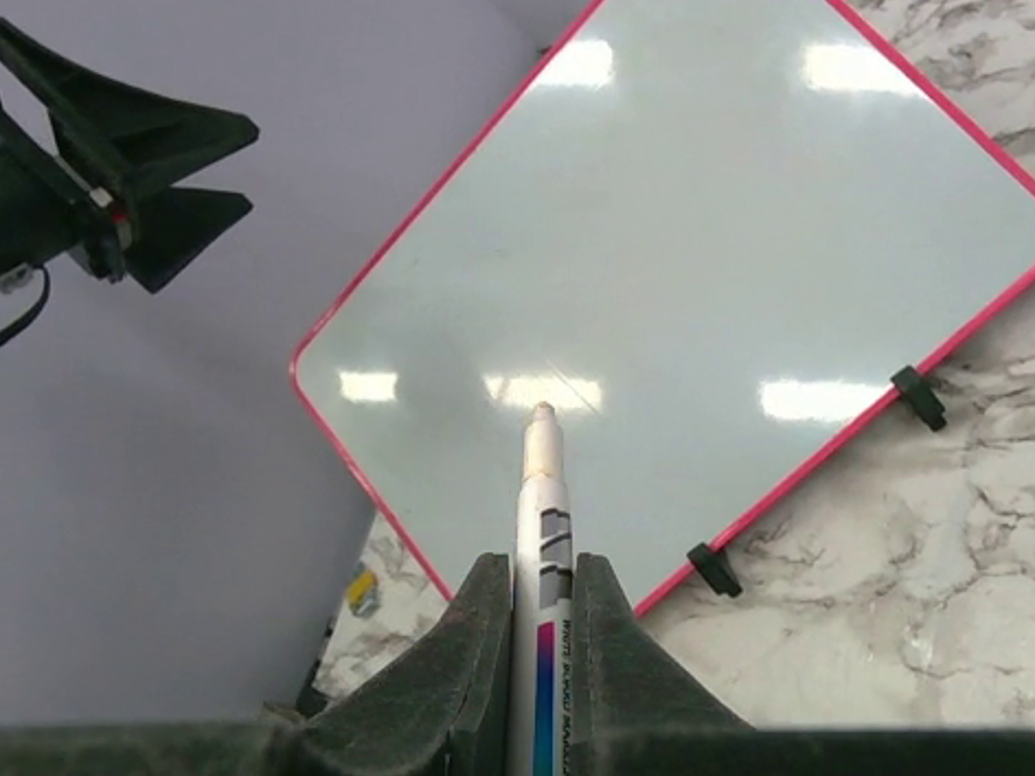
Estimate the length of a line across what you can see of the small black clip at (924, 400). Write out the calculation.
True span ~ 3.9 cm
Edges: (899, 370), (943, 424)
Span in pixels = sqrt((943 - 899)**2 + (424 - 370)**2) = 70 px
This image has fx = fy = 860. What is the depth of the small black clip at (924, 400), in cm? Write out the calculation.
Distance = focal length * true span / span in pixels = 860 * 3.9 / 70 = 47.9 cm
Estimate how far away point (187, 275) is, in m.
0.71
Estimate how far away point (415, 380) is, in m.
0.57
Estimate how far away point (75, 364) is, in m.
0.65
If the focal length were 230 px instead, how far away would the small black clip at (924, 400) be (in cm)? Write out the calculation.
Distance = focal length * true span / span in pixels = 230 * 3.9 / 70 = 12.8 cm
